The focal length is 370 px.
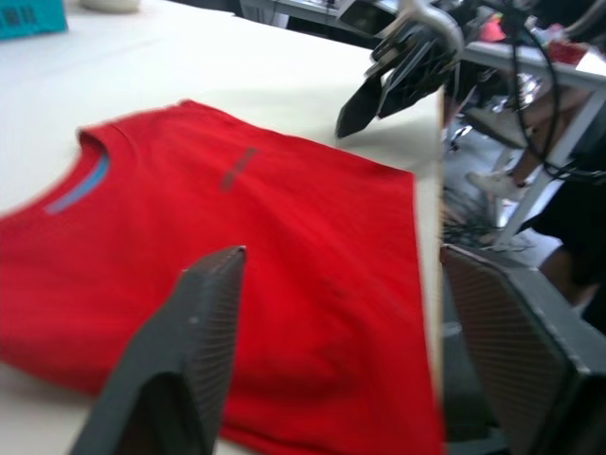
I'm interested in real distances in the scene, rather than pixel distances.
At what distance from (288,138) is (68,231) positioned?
19.1cm

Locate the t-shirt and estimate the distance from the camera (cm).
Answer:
[245, 238], 21.3 cm

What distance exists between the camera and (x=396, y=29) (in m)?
0.308

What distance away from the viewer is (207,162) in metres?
0.269

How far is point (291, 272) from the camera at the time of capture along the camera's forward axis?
19.6cm

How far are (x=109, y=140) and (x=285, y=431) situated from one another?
23.6 cm

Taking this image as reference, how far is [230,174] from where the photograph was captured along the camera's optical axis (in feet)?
0.856

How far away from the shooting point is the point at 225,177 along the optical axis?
0.843 ft

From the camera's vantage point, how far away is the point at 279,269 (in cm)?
19.8

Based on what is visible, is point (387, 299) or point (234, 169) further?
point (234, 169)

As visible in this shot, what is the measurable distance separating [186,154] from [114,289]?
0.132m

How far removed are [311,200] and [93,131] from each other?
0.569 ft

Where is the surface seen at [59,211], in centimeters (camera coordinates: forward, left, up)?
(20.7, 13.6, 0.8)

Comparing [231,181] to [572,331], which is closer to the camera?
[572,331]

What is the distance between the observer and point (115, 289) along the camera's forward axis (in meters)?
0.171

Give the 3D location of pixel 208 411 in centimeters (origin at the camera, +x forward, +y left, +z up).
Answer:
(6.2, 1.6, -3.1)

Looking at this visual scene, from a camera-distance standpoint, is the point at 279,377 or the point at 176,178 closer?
the point at 279,377

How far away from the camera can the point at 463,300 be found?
0.281 feet
